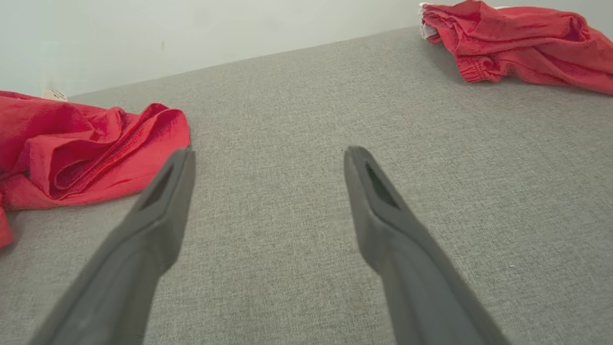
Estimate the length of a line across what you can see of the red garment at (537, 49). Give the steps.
Physical size ~ 6.1 cm
Edge pixels: (534, 83), (541, 8)
Apparent size = sqrt((541 - 534)**2 + (83 - 8)**2) = 75 px
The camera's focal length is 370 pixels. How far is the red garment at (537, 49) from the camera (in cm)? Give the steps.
Depth = focal length * physical size / apparent size = 370 * 6.1 / 75 = 30.1 cm
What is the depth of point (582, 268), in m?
0.178
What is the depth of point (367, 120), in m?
0.299
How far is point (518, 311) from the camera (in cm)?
16.8
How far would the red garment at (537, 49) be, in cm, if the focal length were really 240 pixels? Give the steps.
Depth = focal length * physical size / apparent size = 240 * 6.1 / 75 = 19.5 cm
